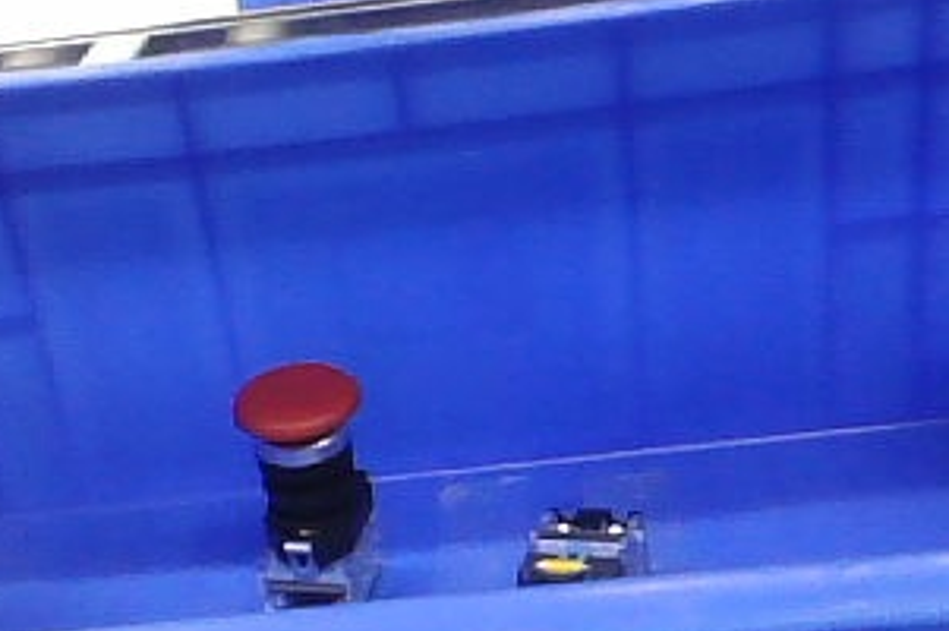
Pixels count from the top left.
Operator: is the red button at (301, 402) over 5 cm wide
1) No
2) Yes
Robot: 1
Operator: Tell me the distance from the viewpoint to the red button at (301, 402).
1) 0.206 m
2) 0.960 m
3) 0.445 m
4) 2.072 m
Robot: 3
